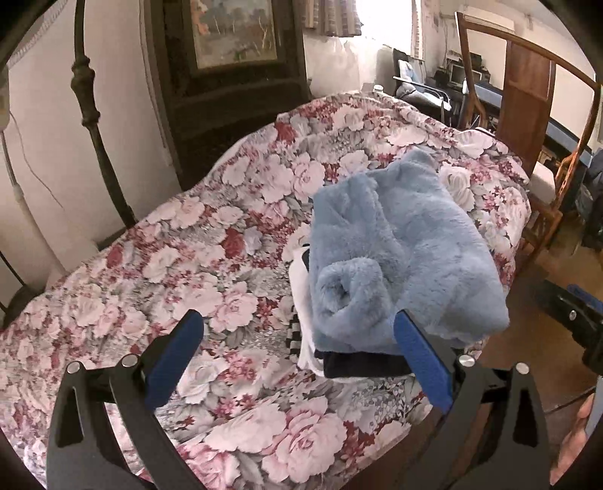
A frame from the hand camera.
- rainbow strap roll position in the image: Not in view.
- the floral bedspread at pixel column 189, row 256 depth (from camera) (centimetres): 49.2
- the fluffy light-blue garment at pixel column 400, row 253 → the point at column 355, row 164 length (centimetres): 32.2
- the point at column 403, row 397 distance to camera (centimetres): 21.8
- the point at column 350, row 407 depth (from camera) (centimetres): 21.9
